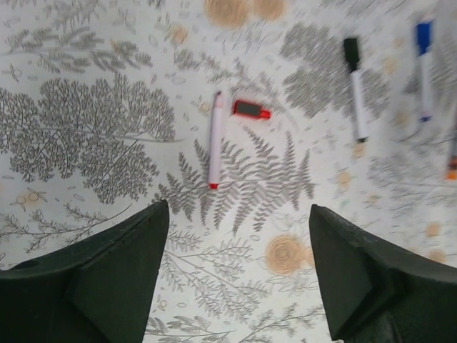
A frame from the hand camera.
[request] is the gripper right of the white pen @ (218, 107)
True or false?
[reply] true
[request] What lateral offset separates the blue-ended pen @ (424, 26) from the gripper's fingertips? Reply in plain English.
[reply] To line the gripper up with the blue-ended pen @ (424, 26), it needs to move 194 mm to the right.
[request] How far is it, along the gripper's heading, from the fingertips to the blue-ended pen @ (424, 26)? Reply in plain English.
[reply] In the pointing direction, the distance still to close between the jaws and the blue-ended pen @ (424, 26) is 243 mm.
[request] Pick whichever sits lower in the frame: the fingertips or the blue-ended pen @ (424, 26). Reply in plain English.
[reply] In the frame, the fingertips appear lower than the blue-ended pen @ (424, 26).
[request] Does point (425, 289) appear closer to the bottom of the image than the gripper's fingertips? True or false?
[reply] True.
